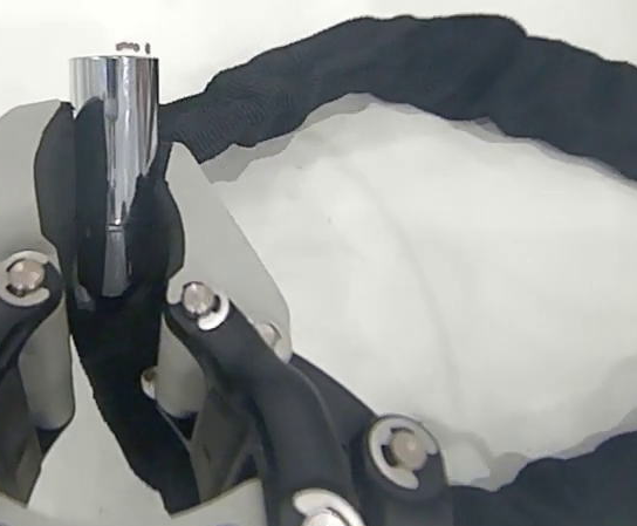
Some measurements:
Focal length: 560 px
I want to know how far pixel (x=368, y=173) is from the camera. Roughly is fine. 18 cm
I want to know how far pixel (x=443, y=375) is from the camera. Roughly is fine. 18 cm
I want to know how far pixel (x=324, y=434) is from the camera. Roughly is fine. 8 cm
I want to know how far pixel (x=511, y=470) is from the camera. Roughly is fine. 17 cm
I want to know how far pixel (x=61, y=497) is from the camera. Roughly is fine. 14 cm
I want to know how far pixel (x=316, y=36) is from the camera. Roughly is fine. 18 cm
